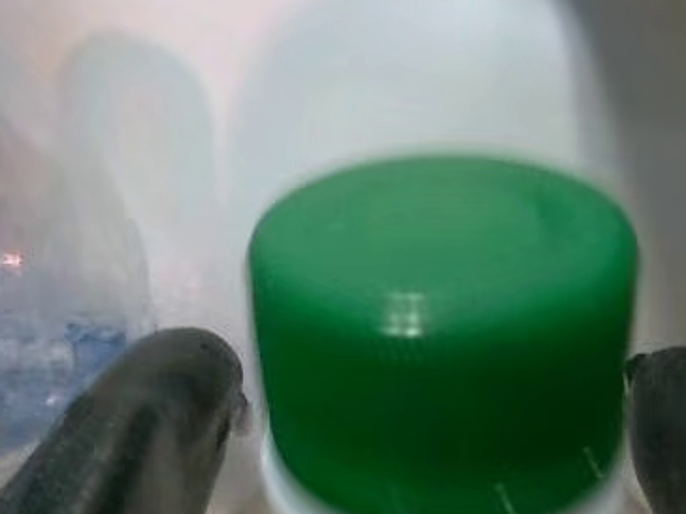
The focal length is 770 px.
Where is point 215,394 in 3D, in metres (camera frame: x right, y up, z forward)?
(-0.012, -0.013, 0.072)

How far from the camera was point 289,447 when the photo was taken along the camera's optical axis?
0.067m

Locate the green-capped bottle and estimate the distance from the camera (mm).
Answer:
[441, 347], 57 mm

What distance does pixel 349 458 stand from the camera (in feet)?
0.204

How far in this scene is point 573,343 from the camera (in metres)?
0.061

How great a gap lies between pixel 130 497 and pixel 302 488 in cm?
1.5

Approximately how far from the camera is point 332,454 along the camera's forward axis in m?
0.063

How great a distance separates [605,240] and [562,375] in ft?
0.043

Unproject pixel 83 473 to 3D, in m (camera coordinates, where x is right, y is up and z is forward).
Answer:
(-0.022, -0.018, 0.063)

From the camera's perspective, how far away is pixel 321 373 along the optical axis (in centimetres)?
6.1

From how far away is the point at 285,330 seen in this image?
2.48 inches

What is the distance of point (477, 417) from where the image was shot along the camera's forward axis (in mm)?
59

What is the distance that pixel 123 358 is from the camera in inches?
3.06
